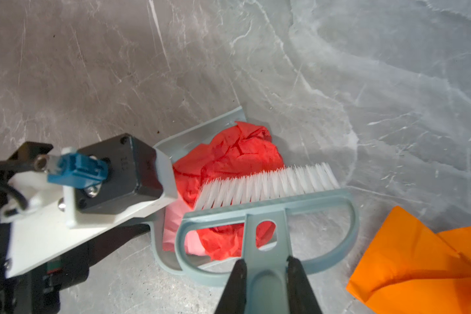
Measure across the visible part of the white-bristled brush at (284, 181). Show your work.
Physical size ≈ 8.6 cm
Edge pixels: (198, 196), (333, 174)
Size in pixels = √((333 − 198)² + (196 − 174)²) = 137 px
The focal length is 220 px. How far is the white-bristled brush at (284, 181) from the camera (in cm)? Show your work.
Depth = focal length × physical size / size in pixels = 220 × 8.6 / 137 = 13.8 cm
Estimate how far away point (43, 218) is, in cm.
12.3
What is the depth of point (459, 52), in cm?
22.3
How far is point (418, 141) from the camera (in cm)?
20.8
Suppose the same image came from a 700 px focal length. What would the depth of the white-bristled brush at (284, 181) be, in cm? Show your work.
Depth = focal length × physical size / size in pixels = 700 × 8.6 / 137 = 43.9 cm
